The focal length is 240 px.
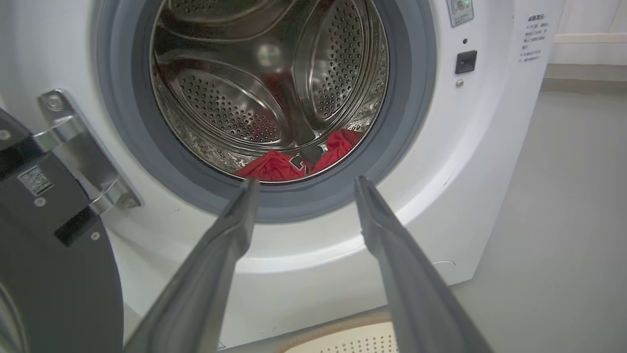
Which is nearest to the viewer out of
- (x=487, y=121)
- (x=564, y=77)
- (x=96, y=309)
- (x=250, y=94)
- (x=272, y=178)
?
(x=96, y=309)

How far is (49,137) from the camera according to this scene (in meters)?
0.20

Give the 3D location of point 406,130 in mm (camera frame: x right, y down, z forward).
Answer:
(118, -49, 298)

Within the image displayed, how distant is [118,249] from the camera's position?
0.967ft

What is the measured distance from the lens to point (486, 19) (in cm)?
23.7

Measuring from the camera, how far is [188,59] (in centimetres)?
54.7

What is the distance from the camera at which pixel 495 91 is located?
270mm

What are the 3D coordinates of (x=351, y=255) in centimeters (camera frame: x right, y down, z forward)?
(6.3, 13.5, 38.3)

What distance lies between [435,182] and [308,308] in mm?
328

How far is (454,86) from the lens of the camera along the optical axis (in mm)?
276

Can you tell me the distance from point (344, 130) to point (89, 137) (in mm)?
389

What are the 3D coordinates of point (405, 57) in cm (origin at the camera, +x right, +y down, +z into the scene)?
(10.3, -12.5, 26.2)

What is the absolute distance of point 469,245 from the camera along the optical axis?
43.8cm

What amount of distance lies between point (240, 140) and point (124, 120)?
0.45m

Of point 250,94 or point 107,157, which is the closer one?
point 107,157

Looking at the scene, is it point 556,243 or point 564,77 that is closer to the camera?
point 556,243

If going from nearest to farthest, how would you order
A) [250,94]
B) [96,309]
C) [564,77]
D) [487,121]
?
1. [96,309]
2. [487,121]
3. [250,94]
4. [564,77]

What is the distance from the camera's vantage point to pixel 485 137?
29.9 cm

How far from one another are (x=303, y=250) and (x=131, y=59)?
0.32m

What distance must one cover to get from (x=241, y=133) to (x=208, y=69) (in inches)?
7.05

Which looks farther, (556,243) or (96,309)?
(556,243)

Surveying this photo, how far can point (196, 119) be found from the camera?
0.62m

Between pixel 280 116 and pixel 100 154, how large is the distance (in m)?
0.45
